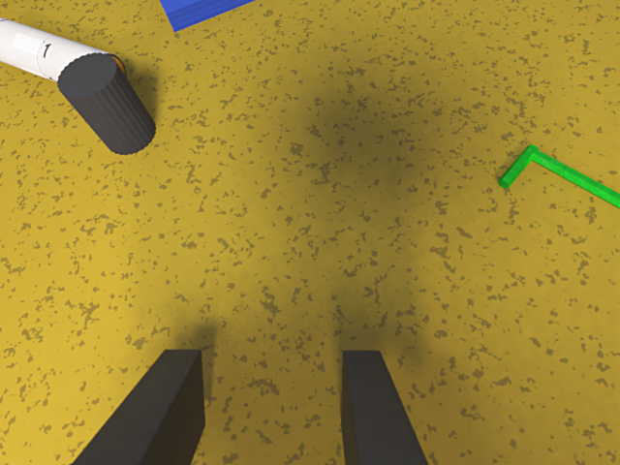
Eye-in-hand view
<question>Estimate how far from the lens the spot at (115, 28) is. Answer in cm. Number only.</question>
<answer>20.0</answer>
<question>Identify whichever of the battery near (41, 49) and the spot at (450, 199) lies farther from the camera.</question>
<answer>battery near (41, 49)</answer>
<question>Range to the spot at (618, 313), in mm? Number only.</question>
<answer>119</answer>
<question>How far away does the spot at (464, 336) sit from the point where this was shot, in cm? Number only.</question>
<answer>12.0</answer>
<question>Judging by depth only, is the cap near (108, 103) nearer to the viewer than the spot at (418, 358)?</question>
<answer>Nope.</answer>
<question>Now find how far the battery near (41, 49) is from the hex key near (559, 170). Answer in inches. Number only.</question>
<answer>7.8</answer>
